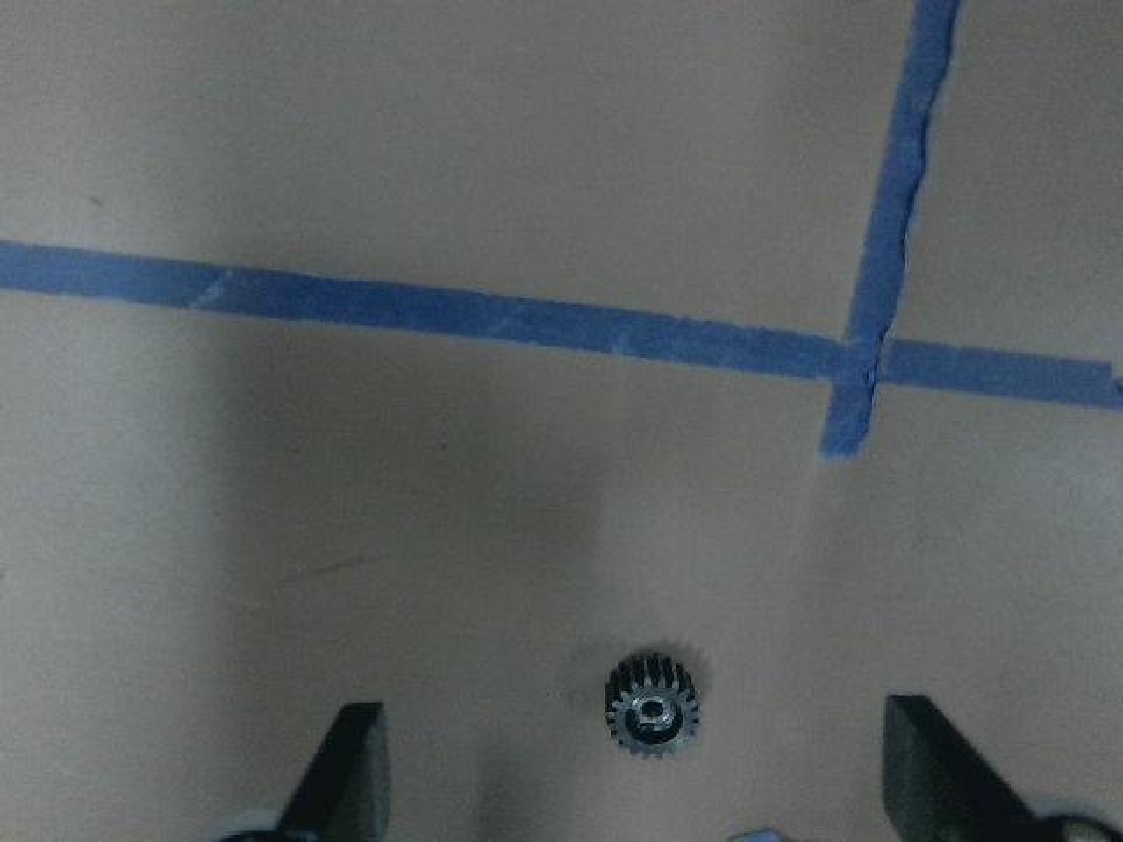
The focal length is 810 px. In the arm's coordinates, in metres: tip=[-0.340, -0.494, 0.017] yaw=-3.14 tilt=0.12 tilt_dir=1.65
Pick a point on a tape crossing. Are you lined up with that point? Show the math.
Tape crossing: at (853, 358)
Where the gripper would land: (617, 631)
Error right in the picture: about 0.052 m
Error up in the picture: about 0.065 m
Picture right, in the arm's axes = (cos(yaw), sin(yaw)) = (cos(-3.14), sin(-3.14)) = (-1.000, -0.002)
Picture up, in the arm's axes = (-sin(yaw), cos(yaw)) = (0.002, -1.000)
Move = error right * picture right + error up * picture up = 0.052 * (-1.000, -0.002) + 0.065 * (0.002, -1.000) = (-0.052, -0.065) m
New position = tip + move = (-0.340, -0.494) + (-0.052, -0.065) = (-0.392, -0.559) m
Distance to move = sqrt((-0.052)^2 + (-0.065)^2) = 0.083 m
Lined up (within 0.02 m)? 0.083 >= 0.02, so no
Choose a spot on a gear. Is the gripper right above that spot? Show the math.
Gear: at (655, 702)
Where the gripper would land: (617, 631)
Error right in the picture: about 0.009 m
Error up in the picture: about -0.016 m
Picture right, in the arm's axes = (cos(yaw), sin(yaw)) = (cos(-3.14), sin(-3.14)) = (-1.000, -0.002)
Picture up, in the arm's axes = (-sin(yaw), cos(yaw)) = (0.002, -1.000)
Move = error right * picture right + error up * picture up = 0.009 * (-1.000, -0.002) + (-0.016) * (0.002, -1.000) = (-0.009, 0.016) m
New position = tip + move = (-0.340, -0.494) + (-0.009, 0.016) = (-0.349, -0.478) m
Distance to move = sqrt((-0.009)^2 + 0.016^2) = 0.018 m
Lined up (within 0.02 m)? 0.018 < 0.02, so yes
